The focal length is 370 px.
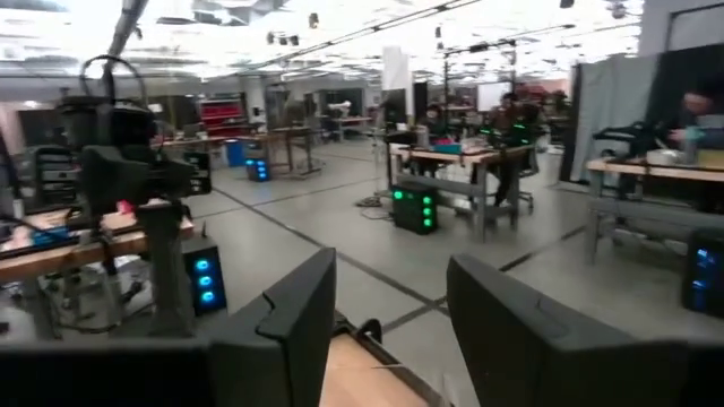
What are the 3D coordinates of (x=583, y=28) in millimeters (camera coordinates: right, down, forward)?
(3256, -2509, 5322)

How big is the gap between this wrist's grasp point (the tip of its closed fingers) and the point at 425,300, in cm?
268.5

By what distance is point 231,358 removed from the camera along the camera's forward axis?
40 mm

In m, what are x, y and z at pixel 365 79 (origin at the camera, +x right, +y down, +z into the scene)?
(0.101, -2.118, 6.435)

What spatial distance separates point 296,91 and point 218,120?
4.593ft

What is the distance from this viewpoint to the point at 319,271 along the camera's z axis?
0.09m

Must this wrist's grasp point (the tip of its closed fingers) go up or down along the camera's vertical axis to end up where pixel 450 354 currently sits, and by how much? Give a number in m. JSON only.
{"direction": "down", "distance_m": 0.856}

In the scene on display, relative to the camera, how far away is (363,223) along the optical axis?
14.356 ft

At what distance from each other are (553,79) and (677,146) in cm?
344.2

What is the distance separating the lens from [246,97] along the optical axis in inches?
242.88

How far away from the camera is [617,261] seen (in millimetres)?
3010

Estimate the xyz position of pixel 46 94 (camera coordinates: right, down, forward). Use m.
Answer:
(-4.006, -1.358, 4.666)

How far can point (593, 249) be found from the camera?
297.2 cm

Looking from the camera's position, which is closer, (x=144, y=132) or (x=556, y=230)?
(x=144, y=132)

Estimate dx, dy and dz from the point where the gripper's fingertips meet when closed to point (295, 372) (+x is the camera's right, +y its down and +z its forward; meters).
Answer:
(-0.022, 0.012, -0.045)

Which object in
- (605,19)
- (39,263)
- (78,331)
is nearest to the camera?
(39,263)

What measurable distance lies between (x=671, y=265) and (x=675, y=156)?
958 millimetres

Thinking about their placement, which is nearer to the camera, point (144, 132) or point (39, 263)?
point (144, 132)

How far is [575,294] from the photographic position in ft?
8.52

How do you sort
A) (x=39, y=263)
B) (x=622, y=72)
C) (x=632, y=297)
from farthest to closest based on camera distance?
(x=622, y=72) > (x=632, y=297) > (x=39, y=263)

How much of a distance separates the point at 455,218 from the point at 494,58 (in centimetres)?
275.6

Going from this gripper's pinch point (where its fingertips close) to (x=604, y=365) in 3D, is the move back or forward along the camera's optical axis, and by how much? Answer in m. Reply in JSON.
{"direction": "back", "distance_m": 0.063}

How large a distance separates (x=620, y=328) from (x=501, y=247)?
133.9cm

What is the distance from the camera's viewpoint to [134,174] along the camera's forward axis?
38.6 centimetres

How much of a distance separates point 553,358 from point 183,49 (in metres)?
6.51

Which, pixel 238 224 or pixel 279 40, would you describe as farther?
pixel 279 40

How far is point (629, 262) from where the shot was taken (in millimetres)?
2972
